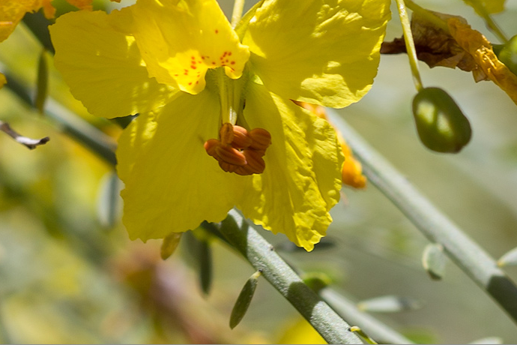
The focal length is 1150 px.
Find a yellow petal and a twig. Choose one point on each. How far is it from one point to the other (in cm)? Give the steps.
Yellow petal: pixel (293, 170), depth ≈ 8.6 cm
Twig: pixel (284, 279), depth ≈ 8.3 cm
Gap across the image ≈ 0.8 cm
Depth gap = 8.6 − 8.3 = 0.3 cm
Distance = √(gap across the image² + depth gap²) = √(0.8² + 0.3²) = 0.9 cm
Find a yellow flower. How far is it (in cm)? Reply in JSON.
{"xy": [227, 98], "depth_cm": 8.7}
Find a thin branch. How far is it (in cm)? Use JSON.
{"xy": [452, 241], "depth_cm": 9.6}
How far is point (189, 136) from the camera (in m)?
0.087
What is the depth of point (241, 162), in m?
0.082
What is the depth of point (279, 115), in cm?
8.7
